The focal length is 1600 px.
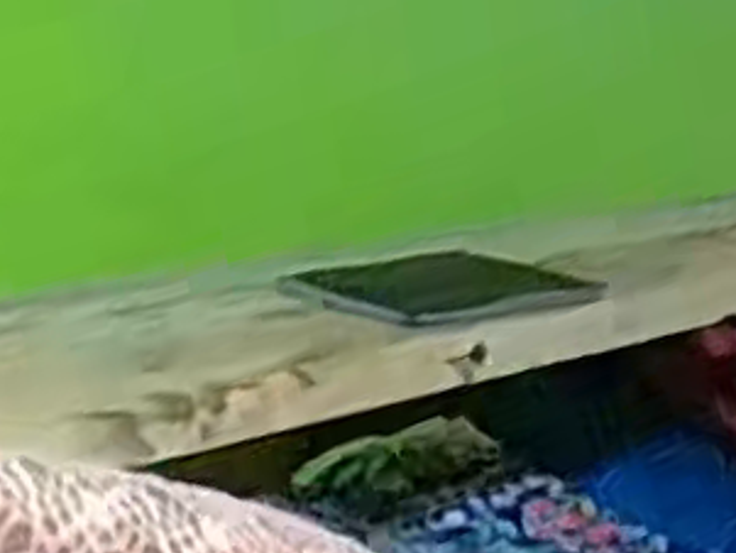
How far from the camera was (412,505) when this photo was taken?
707mm

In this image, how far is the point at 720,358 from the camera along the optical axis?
2.695ft

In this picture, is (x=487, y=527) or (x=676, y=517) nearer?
(x=487, y=527)

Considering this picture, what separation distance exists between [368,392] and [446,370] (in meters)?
0.034

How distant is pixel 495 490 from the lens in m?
0.729

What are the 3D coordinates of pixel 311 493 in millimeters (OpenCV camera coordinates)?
(-25, 98, 717)

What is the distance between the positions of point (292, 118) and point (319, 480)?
0.858 ft

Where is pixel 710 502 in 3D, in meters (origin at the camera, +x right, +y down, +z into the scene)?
(0.177, 0.117, 0.816)

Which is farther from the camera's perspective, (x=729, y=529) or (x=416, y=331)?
(x=729, y=529)

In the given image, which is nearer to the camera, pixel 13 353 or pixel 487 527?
pixel 13 353

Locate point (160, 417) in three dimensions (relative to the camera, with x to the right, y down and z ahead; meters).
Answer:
(-0.056, 0.038, 0.428)

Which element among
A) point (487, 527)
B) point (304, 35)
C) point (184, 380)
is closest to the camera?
point (184, 380)

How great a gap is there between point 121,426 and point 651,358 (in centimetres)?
48.5

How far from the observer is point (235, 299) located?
56.0 cm

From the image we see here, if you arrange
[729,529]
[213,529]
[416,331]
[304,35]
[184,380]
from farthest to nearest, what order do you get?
[304,35], [729,529], [416,331], [184,380], [213,529]

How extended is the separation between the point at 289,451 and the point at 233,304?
0.922 ft

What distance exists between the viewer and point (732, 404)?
2.657ft

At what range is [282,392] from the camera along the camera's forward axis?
18.17 inches

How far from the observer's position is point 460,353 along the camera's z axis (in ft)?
1.654

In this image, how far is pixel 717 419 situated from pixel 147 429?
45.9 centimetres

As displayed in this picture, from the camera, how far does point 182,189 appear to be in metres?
0.961

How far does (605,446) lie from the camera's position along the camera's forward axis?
0.860m

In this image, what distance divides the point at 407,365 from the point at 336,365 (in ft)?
0.086
